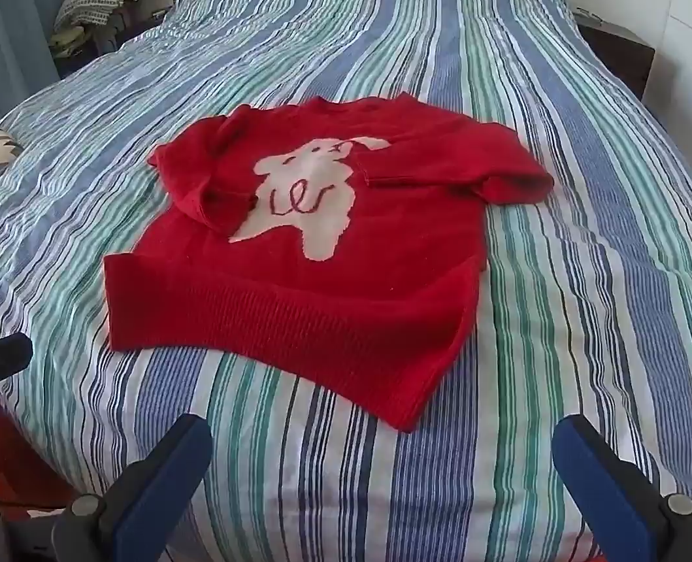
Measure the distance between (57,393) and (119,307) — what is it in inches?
4.60

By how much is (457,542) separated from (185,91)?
830 mm

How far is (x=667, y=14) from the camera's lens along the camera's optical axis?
3.698 feet

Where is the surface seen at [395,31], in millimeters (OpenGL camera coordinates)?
(118, 669, -922)

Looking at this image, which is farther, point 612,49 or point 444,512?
point 612,49

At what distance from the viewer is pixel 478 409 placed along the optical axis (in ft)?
0.827

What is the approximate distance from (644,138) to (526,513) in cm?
55.7

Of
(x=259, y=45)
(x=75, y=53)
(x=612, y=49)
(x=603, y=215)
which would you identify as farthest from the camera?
(x=75, y=53)

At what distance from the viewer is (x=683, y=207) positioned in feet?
1.181

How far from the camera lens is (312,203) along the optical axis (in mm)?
393

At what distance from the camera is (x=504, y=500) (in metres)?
0.215

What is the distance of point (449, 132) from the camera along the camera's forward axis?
0.466 m

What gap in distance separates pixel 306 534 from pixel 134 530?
21.7cm

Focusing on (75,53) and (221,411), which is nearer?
(221,411)

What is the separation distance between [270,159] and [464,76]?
398mm

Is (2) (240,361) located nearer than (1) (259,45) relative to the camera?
Yes

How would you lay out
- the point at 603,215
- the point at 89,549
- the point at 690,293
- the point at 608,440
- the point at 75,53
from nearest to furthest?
the point at 89,549
the point at 608,440
the point at 690,293
the point at 603,215
the point at 75,53

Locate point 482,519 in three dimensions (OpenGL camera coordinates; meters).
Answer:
(0.085, -0.153, -0.215)

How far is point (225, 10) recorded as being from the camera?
4.187 feet

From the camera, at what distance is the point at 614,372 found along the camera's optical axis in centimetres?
25.4

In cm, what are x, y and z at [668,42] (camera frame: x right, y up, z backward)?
(147.9, 117.2, -117.7)

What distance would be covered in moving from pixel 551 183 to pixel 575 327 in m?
0.181

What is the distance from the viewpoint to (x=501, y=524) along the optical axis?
21.1 cm
